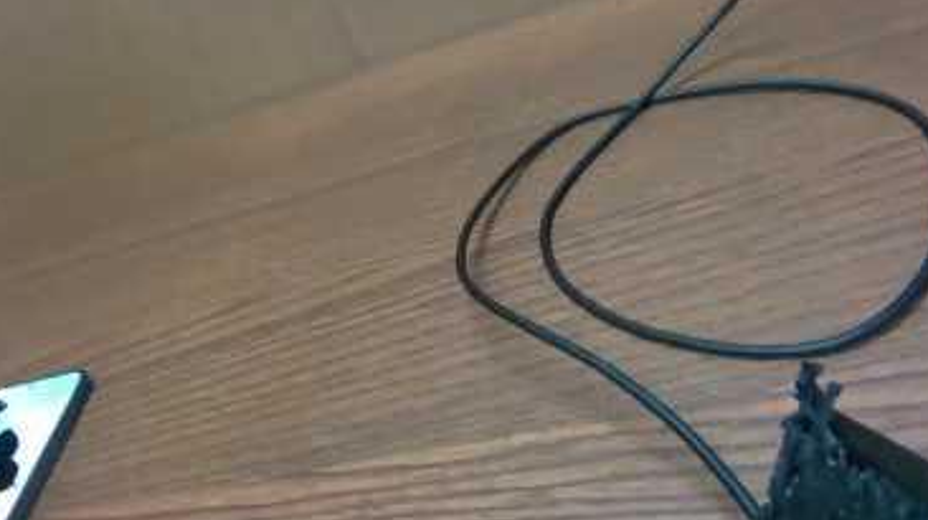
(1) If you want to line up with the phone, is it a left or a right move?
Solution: left
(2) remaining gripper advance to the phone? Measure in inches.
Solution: 10.1
